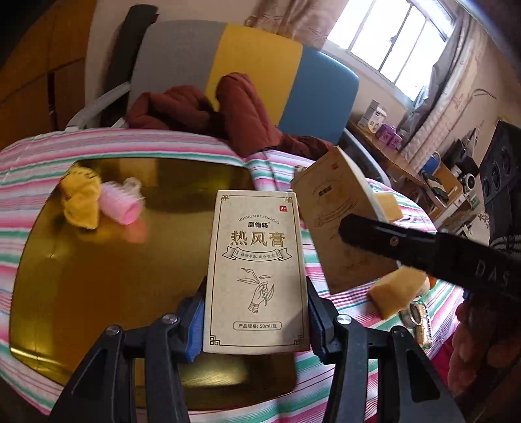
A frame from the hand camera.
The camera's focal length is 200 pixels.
Which of these is closer to the viewer: the beige carton located at x=257, y=267 or the gold tray located at x=98, y=293?
=> The beige carton is nearer the lens.
What's the range from the camera to the pink hair roller located at x=120, y=205? A rough figure will do.
=> Looks like 192 millimetres.
width of the beige carton located at x=257, y=267? A rough figure will do.
=> That'd be about 52 millimetres.
